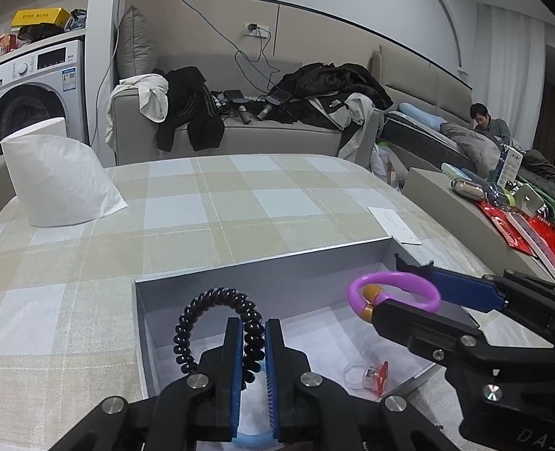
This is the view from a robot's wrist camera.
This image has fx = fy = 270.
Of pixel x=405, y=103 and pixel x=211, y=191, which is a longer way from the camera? Comparing pixel x=211, y=191 and pixel x=405, y=103, the more distant object is pixel x=405, y=103.
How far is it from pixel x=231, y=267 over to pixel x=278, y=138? The estimated distance from pixel x=278, y=138 to pixel x=231, y=267 is 112.7 cm.
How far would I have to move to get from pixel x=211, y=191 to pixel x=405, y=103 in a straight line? The direct distance between pixel x=211, y=191 and pixel x=405, y=103 works out to 227.8 cm.
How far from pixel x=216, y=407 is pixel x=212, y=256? A straight line from pixel x=212, y=256 to pixel x=216, y=407 would be 18.7 cm long.
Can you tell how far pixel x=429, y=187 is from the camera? The z-distance from the camera to pixel x=429, y=187 is 42.5 cm.
